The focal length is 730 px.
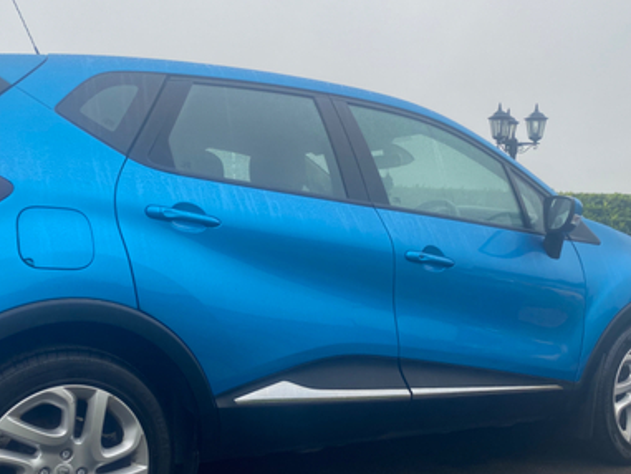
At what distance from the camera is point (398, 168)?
125 inches

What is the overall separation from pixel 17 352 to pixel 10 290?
19cm

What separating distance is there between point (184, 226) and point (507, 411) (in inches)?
71.1

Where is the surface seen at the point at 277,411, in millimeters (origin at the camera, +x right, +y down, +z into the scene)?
(-135, 616, 2550)

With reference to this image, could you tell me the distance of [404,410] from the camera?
114 inches

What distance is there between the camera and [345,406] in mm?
2715

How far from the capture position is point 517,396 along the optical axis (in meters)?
3.33

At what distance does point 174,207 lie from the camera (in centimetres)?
236

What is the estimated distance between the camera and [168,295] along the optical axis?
7.51ft

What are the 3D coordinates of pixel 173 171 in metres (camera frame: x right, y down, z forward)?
(-0.48, -0.22, 2.45)

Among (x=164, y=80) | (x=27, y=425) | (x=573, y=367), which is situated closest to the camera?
(x=27, y=425)

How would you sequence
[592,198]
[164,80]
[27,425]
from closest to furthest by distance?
[27,425] → [164,80] → [592,198]

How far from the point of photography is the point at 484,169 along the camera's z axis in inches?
140

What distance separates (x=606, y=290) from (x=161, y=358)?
238 cm

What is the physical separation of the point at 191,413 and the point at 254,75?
4.46ft

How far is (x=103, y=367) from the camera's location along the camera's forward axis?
219 centimetres

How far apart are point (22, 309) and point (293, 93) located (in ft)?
4.79

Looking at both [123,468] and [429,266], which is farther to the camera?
[429,266]

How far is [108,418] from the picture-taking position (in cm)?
226

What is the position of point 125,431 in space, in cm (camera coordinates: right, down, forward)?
(-60, 62, 226)

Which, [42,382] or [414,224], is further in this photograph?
[414,224]

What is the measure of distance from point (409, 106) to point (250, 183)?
1110 mm

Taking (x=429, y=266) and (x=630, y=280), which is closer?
(x=429, y=266)
